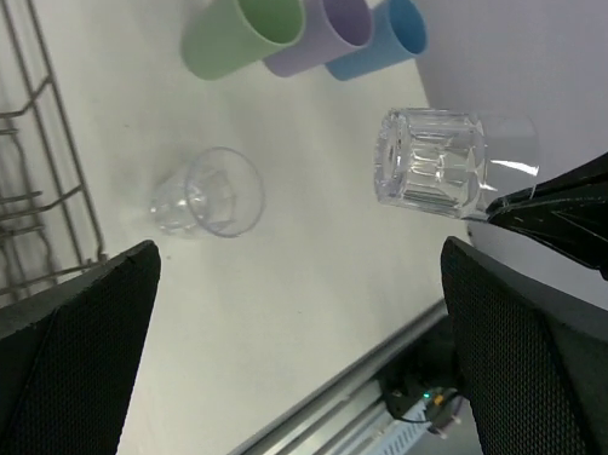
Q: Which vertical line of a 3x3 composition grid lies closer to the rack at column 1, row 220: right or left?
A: left
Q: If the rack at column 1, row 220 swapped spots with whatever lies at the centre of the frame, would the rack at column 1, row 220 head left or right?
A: right
